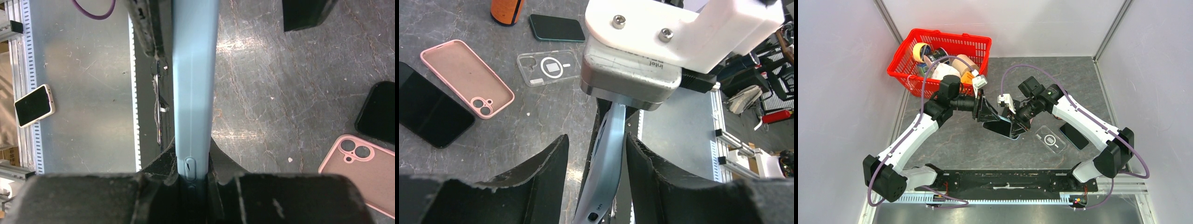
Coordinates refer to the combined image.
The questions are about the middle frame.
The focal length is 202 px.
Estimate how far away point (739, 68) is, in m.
0.73
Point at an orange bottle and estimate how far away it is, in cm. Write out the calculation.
Pixel: (505, 9)
Opposite edges: (491, 12), (519, 12)
Apparent size = 519 - 491 = 28 px
Actual size ≈ 5.9 cm
Distance = focal length · actual size / apparent size = 202 · 5.9 / 28 = 42.6 cm
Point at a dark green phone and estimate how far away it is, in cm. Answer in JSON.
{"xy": [555, 27], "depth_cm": 52.0}
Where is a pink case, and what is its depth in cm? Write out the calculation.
Pixel: (466, 77)
Opposite edges: (437, 45), (502, 110)
Apparent size = √((502 - 437)² + (110 - 45)²) = 92 px
Actual size ≈ 15.9 cm
Distance = focal length · actual size / apparent size = 202 · 15.9 / 92 = 34.9 cm
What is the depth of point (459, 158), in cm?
31.9
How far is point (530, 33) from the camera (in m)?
0.48
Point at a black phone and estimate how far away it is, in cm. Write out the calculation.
Pixel: (432, 112)
Opposite edges: (408, 129), (438, 89)
Apparent size = √((438 - 408)² + (129 - 89)²) = 50 px
Actual size ≈ 7.3 cm
Distance = focal length · actual size / apparent size = 202 · 7.3 / 50 = 29.5 cm
